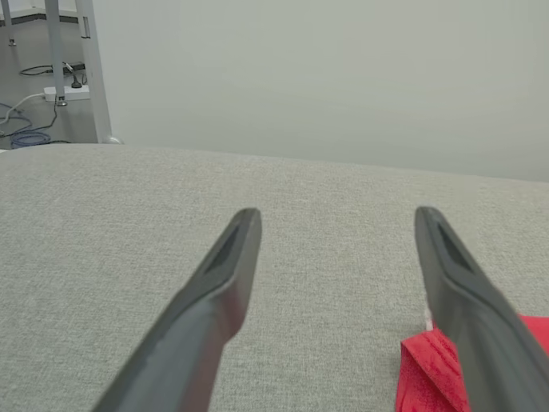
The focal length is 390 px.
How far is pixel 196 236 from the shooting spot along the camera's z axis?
0.336 meters

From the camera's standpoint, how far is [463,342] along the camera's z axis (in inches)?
2.84

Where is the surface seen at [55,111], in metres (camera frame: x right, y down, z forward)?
(-0.807, -0.352, 1.526)

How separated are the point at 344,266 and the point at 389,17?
1.525ft

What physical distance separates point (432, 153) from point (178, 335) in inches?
28.20

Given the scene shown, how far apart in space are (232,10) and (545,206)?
0.538 metres

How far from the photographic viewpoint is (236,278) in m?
0.085

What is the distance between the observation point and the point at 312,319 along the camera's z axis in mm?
267

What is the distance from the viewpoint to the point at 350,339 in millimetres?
253

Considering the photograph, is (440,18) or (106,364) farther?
(440,18)

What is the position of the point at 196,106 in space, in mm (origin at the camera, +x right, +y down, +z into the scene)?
(-140, -182, 728)

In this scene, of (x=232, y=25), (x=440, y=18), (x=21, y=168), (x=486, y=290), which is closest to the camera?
(x=486, y=290)

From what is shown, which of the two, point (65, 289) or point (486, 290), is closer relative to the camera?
point (486, 290)

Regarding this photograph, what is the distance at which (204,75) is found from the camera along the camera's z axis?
27.30 inches

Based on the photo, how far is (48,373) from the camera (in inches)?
9.24

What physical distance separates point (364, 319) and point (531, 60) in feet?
1.900

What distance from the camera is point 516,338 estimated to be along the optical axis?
0.208ft

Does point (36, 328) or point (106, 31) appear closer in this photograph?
point (36, 328)

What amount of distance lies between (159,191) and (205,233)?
87 mm

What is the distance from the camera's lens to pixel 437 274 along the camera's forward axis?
0.271ft

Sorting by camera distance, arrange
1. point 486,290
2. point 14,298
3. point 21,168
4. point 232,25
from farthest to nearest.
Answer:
point 232,25 > point 21,168 > point 14,298 > point 486,290

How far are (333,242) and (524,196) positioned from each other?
277 mm

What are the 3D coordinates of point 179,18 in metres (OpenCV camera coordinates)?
(-0.154, -0.308, 0.647)
